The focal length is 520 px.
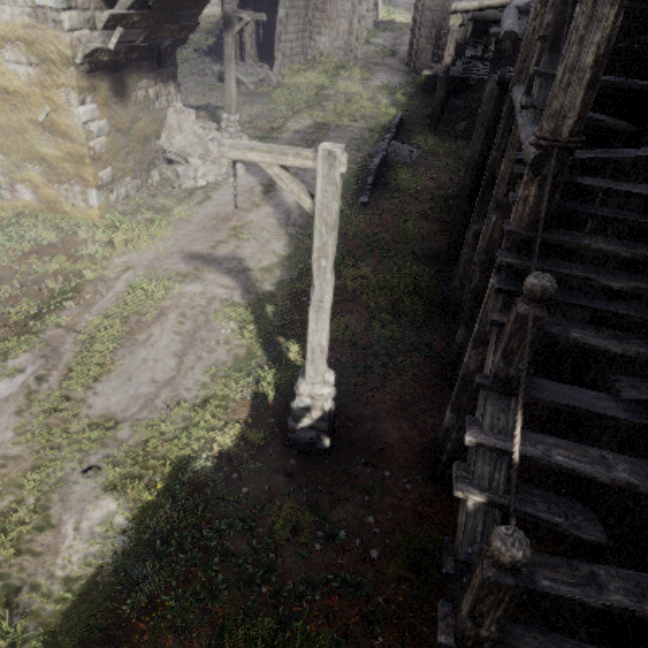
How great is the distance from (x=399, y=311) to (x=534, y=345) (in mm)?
7289

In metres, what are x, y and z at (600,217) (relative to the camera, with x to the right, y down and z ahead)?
(3.04, -1.17, 5.49)

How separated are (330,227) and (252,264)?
6828 millimetres

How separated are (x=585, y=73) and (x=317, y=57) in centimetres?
3228

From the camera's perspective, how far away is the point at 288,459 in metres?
8.40

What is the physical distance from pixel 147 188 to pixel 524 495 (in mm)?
15543

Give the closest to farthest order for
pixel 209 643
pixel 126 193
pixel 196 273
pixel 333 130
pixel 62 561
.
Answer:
pixel 209 643 → pixel 62 561 → pixel 196 273 → pixel 126 193 → pixel 333 130

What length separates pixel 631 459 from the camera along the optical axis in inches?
191

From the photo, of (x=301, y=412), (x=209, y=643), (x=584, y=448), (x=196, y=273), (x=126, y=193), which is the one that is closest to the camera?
(x=584, y=448)

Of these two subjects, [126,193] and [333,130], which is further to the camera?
[333,130]

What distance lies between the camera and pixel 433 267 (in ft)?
45.3

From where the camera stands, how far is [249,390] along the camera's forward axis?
376 inches

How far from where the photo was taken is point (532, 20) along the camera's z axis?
27.5 feet

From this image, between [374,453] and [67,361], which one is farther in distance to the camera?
[67,361]

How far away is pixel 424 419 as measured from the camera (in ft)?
30.2

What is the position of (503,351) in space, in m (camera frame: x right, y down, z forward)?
(1.72, 0.26, 4.85)

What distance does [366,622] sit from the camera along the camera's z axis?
6.28 meters

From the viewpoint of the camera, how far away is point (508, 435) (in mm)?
4954

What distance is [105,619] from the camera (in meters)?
6.20

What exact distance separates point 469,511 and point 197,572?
3888mm

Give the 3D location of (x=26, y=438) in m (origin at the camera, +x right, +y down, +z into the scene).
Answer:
(-4.62, 1.78, 8.37)

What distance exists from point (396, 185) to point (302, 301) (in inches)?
322

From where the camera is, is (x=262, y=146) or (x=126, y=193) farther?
(x=126, y=193)
